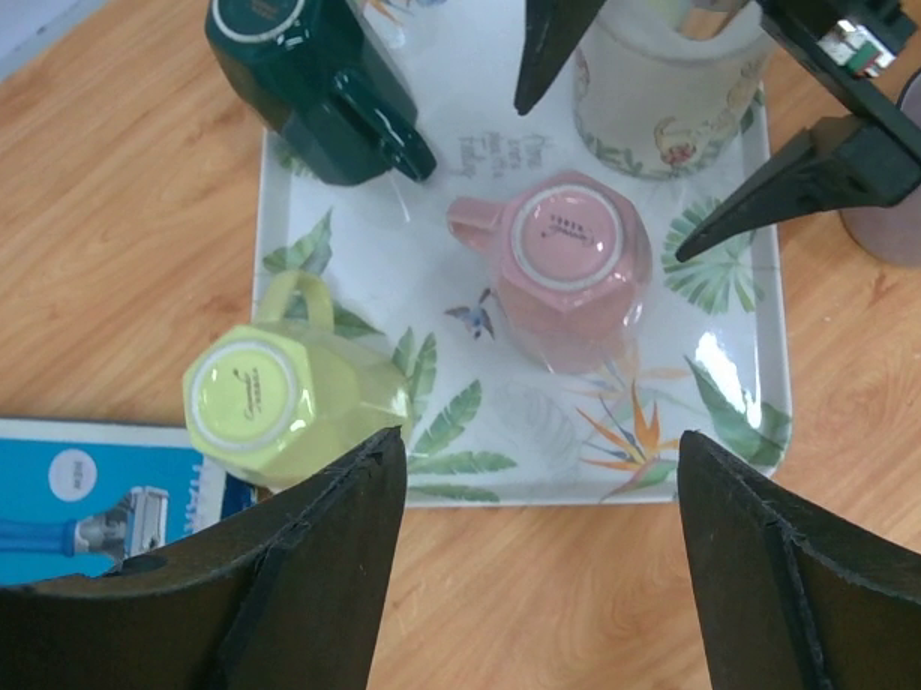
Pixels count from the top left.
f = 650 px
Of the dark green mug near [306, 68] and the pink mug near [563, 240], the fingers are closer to the pink mug.
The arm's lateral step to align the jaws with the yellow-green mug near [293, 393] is 105 millimetres to the left.
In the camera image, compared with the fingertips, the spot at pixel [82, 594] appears lower.
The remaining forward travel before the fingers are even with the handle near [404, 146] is 233 millimetres.
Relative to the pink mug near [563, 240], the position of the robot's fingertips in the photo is lower.
